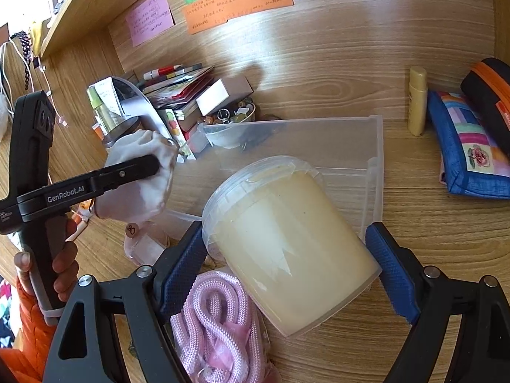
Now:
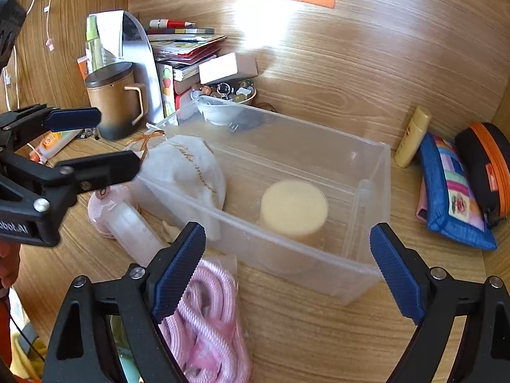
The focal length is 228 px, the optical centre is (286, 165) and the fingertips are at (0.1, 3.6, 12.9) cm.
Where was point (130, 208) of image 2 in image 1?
[152, 239]
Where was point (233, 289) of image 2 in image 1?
[246, 294]
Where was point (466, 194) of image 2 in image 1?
[485, 143]
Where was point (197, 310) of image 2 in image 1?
[215, 316]
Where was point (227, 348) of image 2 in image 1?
[241, 348]
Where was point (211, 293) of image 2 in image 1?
[227, 299]
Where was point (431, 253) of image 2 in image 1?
[463, 219]
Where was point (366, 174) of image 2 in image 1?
[373, 153]
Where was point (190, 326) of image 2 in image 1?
[209, 332]
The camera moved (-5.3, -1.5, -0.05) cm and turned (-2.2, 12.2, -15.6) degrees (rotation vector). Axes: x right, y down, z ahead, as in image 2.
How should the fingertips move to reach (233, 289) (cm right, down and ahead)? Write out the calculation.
In image 1: (246, 294)
Lens distortion: large, but it has little effect on this depth
With the camera's turn undone = (246, 294) rotated by (2.2, -12.2, 15.6) degrees = (160, 269)
Parallax in x = 160 - 233 = -73 px
Pixels from centre = 160 - 286 = -126 px
Depth = (focal length * move right - pixels from centre * move ahead) / parallax = (228 * (-5.3) - (-126) * (-0.05)) / (-73) = (-1208.4 - 6.3) / (-73) = -1214.7 / (-73) = 16.6 cm
Right of the camera ≈ -4.5 cm
Down from the camera ≈ 10.3 cm
From the fingertips = (right, down, depth) - fingertips = (-4.5, 10.3, 16.6) - (0.1, 3.6, 12.9) = (-4.6, 6.7, 3.7) cm
Between the fingers? no
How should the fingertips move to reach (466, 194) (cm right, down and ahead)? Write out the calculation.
In image 1: (485, 143)
Lens distortion: large, but it has little effect on this depth
With the camera's turn undone = (485, 143) rotated by (2.2, -12.2, 15.6) degrees = (412, 179)
Parallax in x = 412 - 466 = -54 px
Pixels from centre = 412 - 286 = 126 px
Depth = (focal length * move right - pixels from centre * move ahead) / parallax = (228 * (-5.3) - 126 * (-0.05)) / (-54) = (-1208.4 - (-6.3)) / (-54) = -1202.1 / (-54) = 22.3 cm
Right of the camera ≈ 23.1 cm
Down from the camera ≈ 3.8 cm
From the fingertips = (right, down, depth) - fingertips = (23.1, 3.8, 22.3) - (0.1, 3.6, 12.9) = (23.0, 0.2, 9.4) cm
Between the fingers? no
